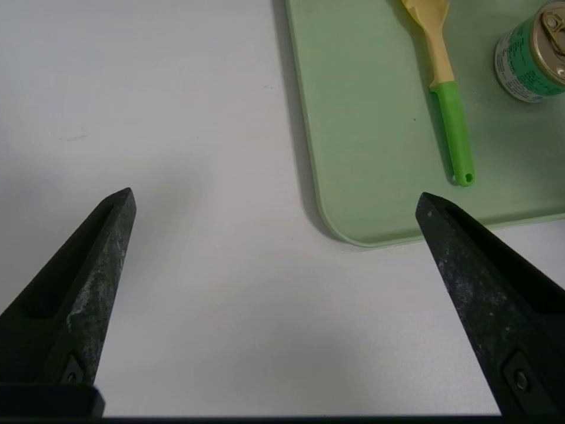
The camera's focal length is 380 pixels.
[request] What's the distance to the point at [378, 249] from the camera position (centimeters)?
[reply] The distance between the lens and the point at [378, 249] is 27.0 cm.
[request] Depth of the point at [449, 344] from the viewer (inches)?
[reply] From where the picture was taken, the point at [449, 344] is about 10.9 in away.
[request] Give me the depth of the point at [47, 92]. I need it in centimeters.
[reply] The z-distance from the camera to the point at [47, 92] is 22.0 cm.
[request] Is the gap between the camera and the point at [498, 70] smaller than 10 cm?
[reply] No
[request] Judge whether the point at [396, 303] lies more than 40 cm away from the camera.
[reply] No
